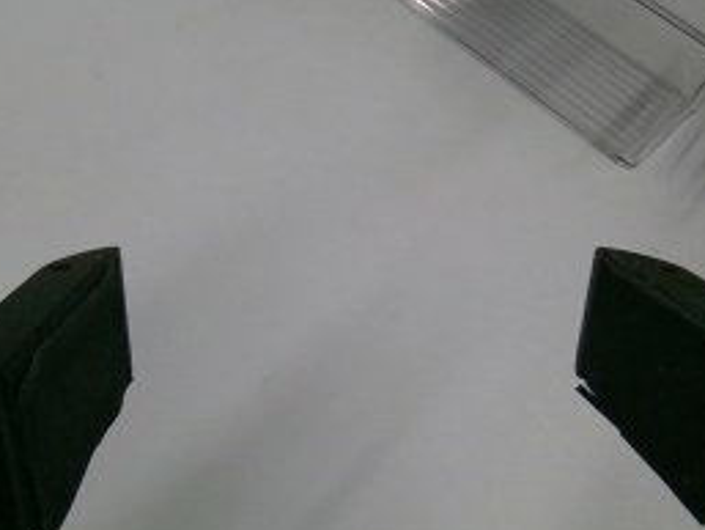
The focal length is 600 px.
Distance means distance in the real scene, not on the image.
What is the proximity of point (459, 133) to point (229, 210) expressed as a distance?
0.428 ft

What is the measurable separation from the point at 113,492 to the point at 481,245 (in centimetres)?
17.9

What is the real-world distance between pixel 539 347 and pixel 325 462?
10.4cm

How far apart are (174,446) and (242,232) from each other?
0.293 ft

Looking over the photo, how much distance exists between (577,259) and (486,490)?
0.403 feet

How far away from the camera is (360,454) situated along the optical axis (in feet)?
0.662

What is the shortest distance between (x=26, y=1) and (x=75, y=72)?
0.175ft

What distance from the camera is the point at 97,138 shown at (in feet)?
0.799

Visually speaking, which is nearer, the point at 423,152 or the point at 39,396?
the point at 39,396

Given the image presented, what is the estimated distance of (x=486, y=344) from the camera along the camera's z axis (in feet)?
0.790

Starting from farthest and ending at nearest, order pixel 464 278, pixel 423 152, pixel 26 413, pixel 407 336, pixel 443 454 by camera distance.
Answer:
pixel 423 152 → pixel 464 278 → pixel 407 336 → pixel 443 454 → pixel 26 413

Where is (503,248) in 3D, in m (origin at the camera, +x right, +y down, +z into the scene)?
(0.067, -0.007, 0.272)

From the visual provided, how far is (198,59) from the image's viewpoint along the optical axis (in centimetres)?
28.5

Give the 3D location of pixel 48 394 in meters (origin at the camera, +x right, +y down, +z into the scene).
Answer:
(-0.037, 0.016, 0.070)

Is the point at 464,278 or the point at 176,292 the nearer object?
the point at 176,292

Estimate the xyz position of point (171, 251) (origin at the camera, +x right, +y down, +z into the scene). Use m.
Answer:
(-0.070, -0.005, 0.224)

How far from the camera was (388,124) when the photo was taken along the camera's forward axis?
11.63 inches

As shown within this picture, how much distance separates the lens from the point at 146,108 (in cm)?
25.9

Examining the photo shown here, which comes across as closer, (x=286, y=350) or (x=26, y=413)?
(x=26, y=413)

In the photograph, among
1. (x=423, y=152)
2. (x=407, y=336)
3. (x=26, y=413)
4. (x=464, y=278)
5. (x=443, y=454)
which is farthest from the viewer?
(x=423, y=152)

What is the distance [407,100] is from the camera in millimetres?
309

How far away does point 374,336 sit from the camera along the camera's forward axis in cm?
22.9

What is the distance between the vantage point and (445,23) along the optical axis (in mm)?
351
